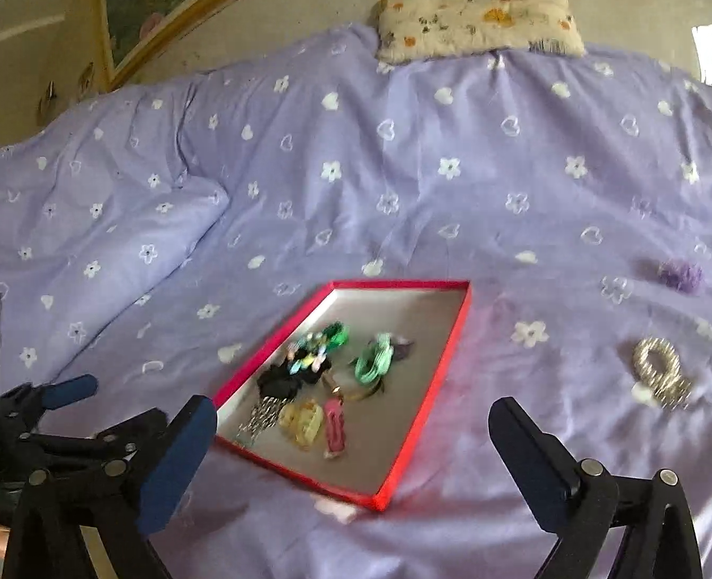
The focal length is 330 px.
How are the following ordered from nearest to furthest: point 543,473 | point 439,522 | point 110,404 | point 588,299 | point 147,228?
point 543,473, point 439,522, point 588,299, point 110,404, point 147,228

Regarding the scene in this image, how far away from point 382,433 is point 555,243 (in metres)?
0.388

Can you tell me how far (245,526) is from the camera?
0.158m

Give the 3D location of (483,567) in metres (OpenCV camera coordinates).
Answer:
(0.076, 0.160, 0.127)

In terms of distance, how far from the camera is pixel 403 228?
0.575 m

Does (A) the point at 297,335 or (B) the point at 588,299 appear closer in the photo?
(B) the point at 588,299

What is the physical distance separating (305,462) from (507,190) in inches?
20.96

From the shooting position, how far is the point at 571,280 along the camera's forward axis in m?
0.353

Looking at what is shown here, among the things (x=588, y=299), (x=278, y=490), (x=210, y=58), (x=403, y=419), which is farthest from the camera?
(x=210, y=58)

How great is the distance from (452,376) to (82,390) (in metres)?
0.332

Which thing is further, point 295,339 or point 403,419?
point 295,339

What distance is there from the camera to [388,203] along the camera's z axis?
2.014ft

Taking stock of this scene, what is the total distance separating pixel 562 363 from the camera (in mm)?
264

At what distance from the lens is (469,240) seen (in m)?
0.489

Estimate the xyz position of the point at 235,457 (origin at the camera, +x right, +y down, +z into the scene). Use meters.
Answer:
(-0.104, 0.144, 0.241)

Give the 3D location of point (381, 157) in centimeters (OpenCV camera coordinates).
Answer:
(4.9, -25.6, 59.4)

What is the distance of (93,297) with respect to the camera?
51.1 cm

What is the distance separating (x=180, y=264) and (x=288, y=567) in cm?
73.8

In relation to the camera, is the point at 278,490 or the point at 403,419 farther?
the point at 403,419

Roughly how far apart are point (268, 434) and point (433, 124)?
579mm

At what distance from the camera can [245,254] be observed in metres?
0.662

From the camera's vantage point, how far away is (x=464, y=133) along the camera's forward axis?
0.542 m

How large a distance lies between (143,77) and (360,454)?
168.1cm
